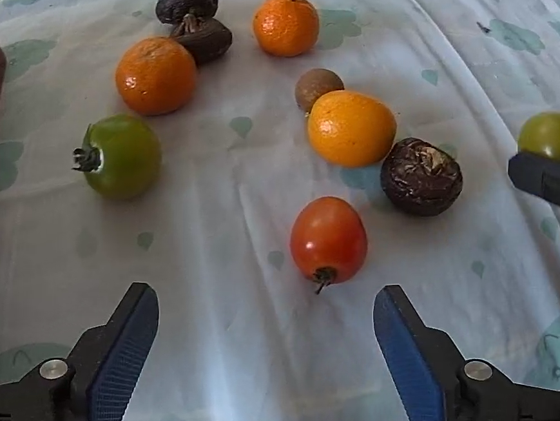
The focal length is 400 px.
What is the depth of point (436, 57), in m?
0.24
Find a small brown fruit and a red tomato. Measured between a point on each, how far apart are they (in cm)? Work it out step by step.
Small brown fruit: pixel (318, 81), depth ≈ 19.3 cm
Red tomato: pixel (328, 236), depth ≈ 14.2 cm
Offset in the image plane ≈ 7.0 cm
Depth offset = 19.3 - 14.2 = 5.1 cm
Straight-line distance = √(offset in the image plane² + depth offset²) = √(7.0² + 5.1²) = 8.7 cm
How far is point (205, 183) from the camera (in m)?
0.18
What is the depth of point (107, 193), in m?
0.16
